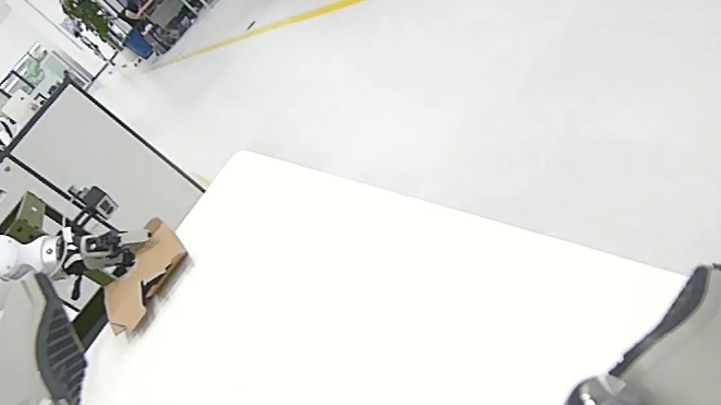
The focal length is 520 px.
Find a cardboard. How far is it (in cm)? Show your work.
Position in the image: (163, 253)
Endpoints: (111, 327), (173, 230)
Apparent size = sqrt((173 - 111)^2 + (327 - 230)^2) = 115 px
True size ≈ 17.1 cm
Distance = focal length * true size / apparent size = 520 * 17.1 / 115 = 77.3 cm
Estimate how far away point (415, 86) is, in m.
1.942
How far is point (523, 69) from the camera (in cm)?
158.3
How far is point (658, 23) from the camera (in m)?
1.315
